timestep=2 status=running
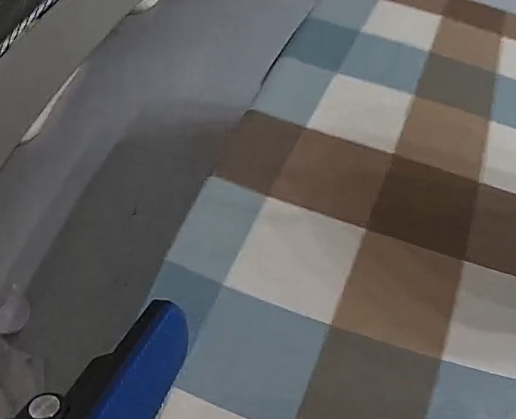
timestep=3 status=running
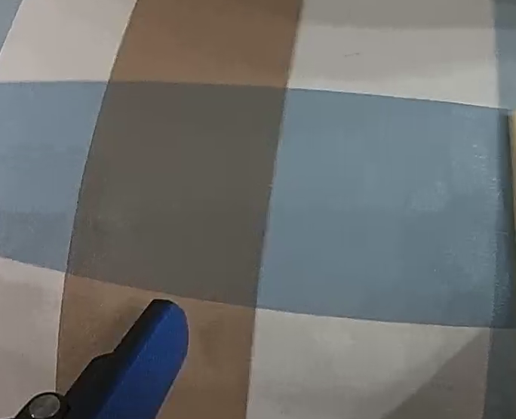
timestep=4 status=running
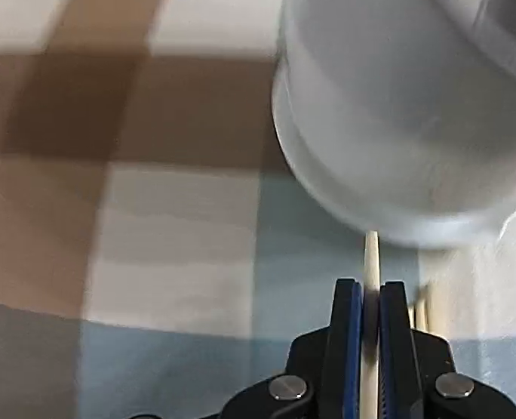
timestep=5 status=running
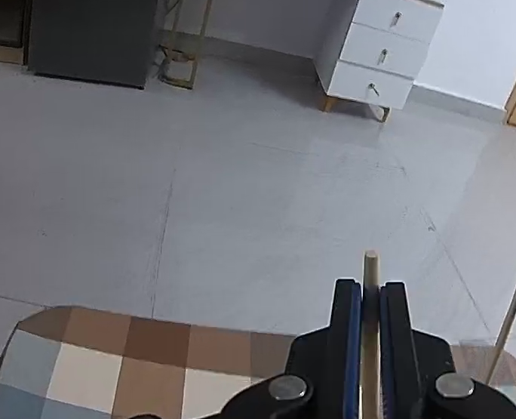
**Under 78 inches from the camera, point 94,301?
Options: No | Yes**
Yes

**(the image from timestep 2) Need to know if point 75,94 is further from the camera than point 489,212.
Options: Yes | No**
Yes

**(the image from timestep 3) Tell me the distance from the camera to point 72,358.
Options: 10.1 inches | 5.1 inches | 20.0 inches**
5.1 inches

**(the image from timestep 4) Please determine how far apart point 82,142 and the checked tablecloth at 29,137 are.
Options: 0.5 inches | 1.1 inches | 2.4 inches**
1.1 inches

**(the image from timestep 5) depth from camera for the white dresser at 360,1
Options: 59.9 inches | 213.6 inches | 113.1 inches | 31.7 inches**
59.9 inches

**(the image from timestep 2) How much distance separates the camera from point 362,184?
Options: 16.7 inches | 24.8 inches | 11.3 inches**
11.3 inches

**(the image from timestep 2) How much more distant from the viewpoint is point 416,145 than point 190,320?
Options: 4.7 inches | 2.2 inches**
2.2 inches

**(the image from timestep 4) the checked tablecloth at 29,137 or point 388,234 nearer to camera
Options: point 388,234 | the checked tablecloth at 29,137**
point 388,234

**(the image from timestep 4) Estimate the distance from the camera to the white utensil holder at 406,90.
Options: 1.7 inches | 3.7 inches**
3.7 inches

